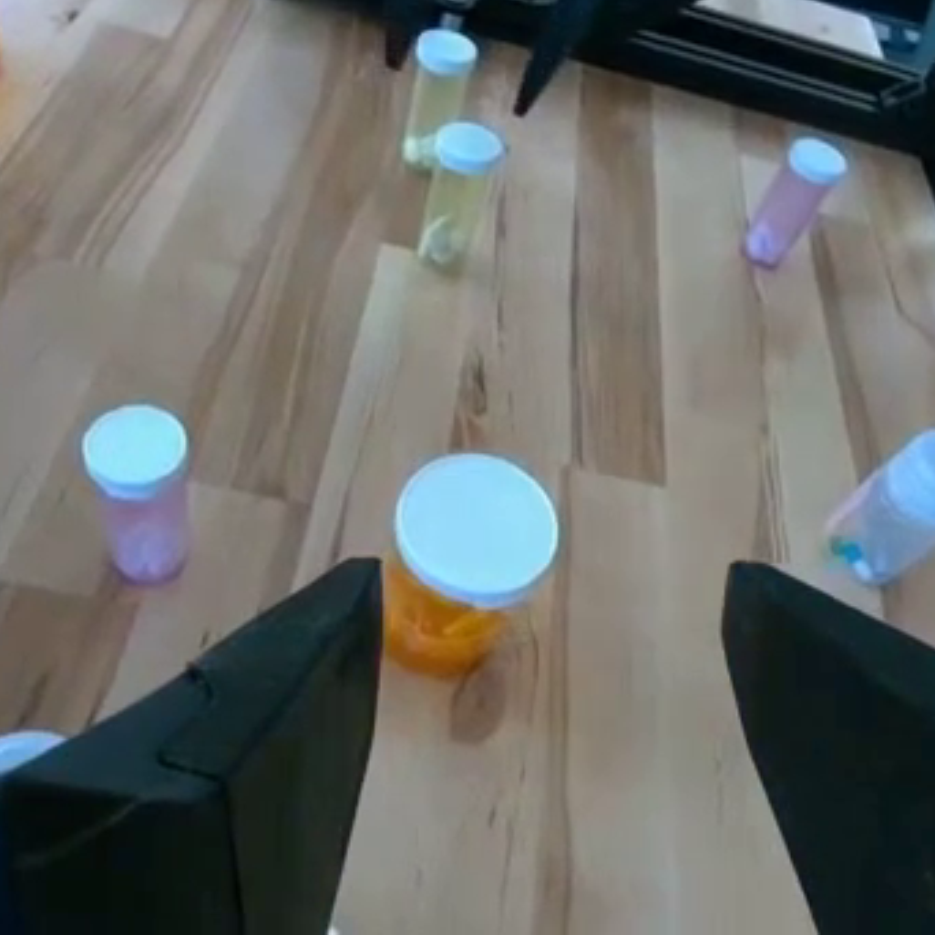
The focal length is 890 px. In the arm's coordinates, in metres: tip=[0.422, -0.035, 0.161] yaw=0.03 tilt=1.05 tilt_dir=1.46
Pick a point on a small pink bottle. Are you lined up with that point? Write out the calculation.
Small pink bottle: pixel (135, 488)
Spot straight below the gripper: (387, 909)
Offset right in the image ≈ -0.080 m
Offset up in the image ≈ 0.085 m
Image right, in the arm's axes = (cos(yaw), sin(yaw)) = (cos(0.03), sin(0.03)) = (1.000, 0.030)
Image up, in the arm's axes = (-sin(yaw), cos(yaw)) = (-0.030, 1.000)
Move = offset right · image right + offset up · image up = -0.080 · (1.000, 0.030) + 0.085 · (-0.030, 1.000) = (-0.083, 0.083) m
Goal = tip + move = (0.422, -0.035) + (-0.083, 0.083) = (0.339, 0.048) m
Distance to move = √((-0.083)² + 0.083²) = 0.117 m
Lined up (within 0.02 m)? 0.117 ≥ 0.02, so no
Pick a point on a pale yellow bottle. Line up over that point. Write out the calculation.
Pale yellow bottle: pixel (460, 195)
Spot straight below the gripper: (387, 909)
Offset right in the image ≈ 0.006 m
Offset up in the image ≈ 0.255 m
Image right, in the arm's axes = (cos(yaw), sin(yaw)) = (cos(0.03), sin(0.03)) = (1.000, 0.030)
Image up, in the arm's axes = (-sin(yaw), cos(yaw)) = (-0.030, 1.000)
Move = offset right · image right + offset up · image up = 0.006 · (1.000, 0.030) + 0.255 · (-0.030, 1.000) = (-0.002, 0.255) m
Goal = tip + move = (0.422, -0.035) + (-0.002, 0.255) = (0.420, 0.220) m
Distance to move = √((-0.002)² + 0.255²) = 0.255 m
Lined up already (within 0.02 m)? 0.255 ≥ 0.02, so no
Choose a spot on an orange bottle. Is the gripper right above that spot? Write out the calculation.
Orange bottle: pixel (471, 564)
Spot straight below the gripper: (387, 909)
Offset right in the image ≈ 0.009 m
Offset up in the image ≈ 0.071 m
Image right, in the arm's axes = (cos(yaw), sin(yaw)) = (cos(0.03), sin(0.03)) = (1.000, 0.030)
Image up, in the arm's axes = (-sin(yaw), cos(yaw)) = (-0.030, 1.000)
Move = offset right · image right + offset up · image up = 0.009 · (1.000, 0.030) + 0.071 · (-0.030, 1.000) = (0.007, 0.071) m
Goal = tip + move = (0.422, -0.035) + (0.007, 0.071) = (0.429, 0.036) m
Distance to move = √(0.007² + 0.071²) = 0.071 m
Lined up (within 0.02 m)? 0.071 ≥ 0.02, so no
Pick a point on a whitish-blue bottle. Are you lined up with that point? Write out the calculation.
Whitish-blue bottle: pixel (909, 507)
Spot straight below the gripper: (387, 909)
Offset right in the image ≈ 0.168 m
Offset up in the image ≈ 0.124 m
Image right, in the arm's axes = (cos(yaw), sin(yaw)) = (cos(0.03), sin(0.03)) = (1.000, 0.030)
Image up, in the arm's axes = (-sin(yaw), cos(yaw)) = (-0.030, 1.000)
Move = offset right · image right + offset up · image up = 0.168 · (1.000, 0.030) + 0.124 · (-0.030, 1.000) = (0.164, 0.129) m
Goal = tip + move = (0.422, -0.035) + (0.164, 0.129) = (0.586, 0.094) m
Distance to move = √(0.164² + 0.129²) = 0.209 m
Lined up (within 0.02 m)? 0.209 ≥ 0.02, so no
